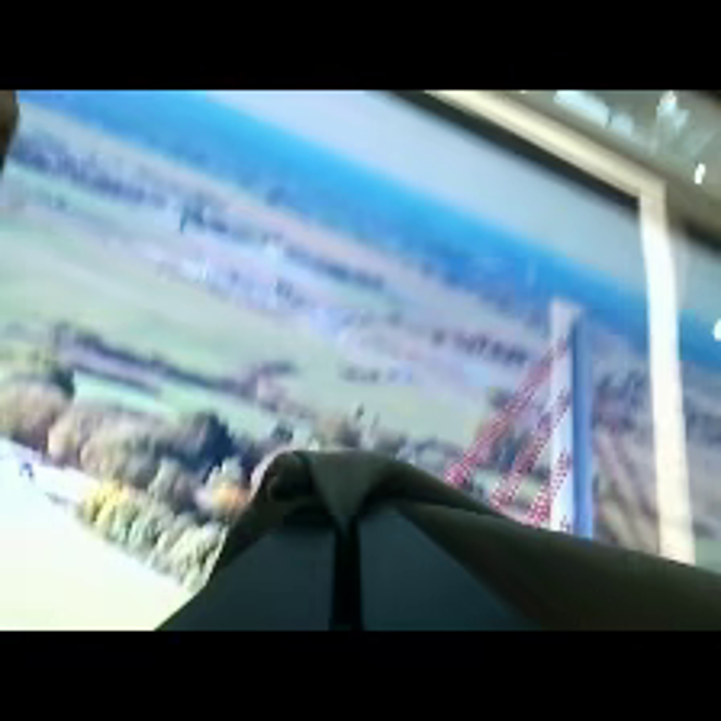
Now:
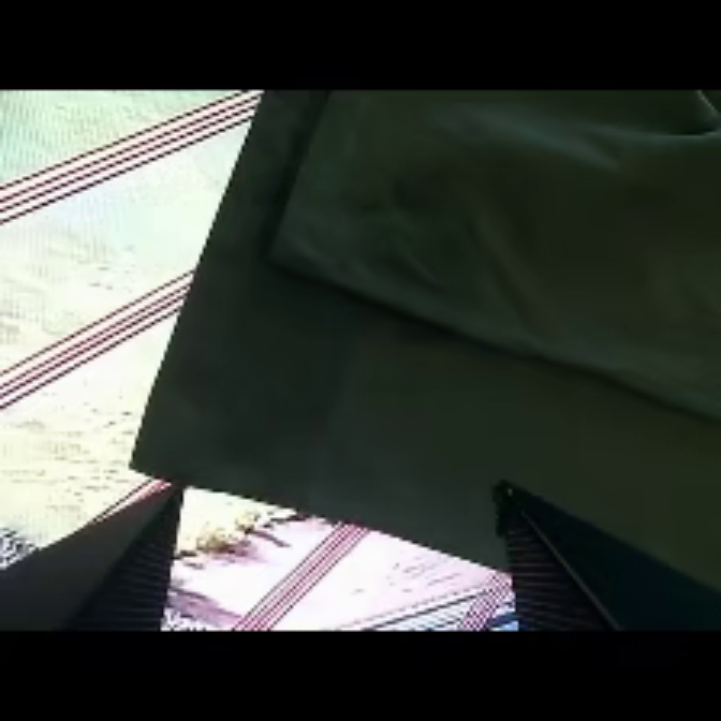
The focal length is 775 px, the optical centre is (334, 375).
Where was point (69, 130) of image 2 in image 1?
out of view
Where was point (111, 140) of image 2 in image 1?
out of view
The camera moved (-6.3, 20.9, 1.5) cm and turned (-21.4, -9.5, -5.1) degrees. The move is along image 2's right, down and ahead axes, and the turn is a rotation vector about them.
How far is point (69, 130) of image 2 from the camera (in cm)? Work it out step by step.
Match in image 1: out of view, so can't triangulate
Estimated depth ≈ 30.8 cm
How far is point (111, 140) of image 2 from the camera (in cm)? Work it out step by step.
Match in image 1: out of view, so can't triangulate
Estimated depth ≈ 31.1 cm
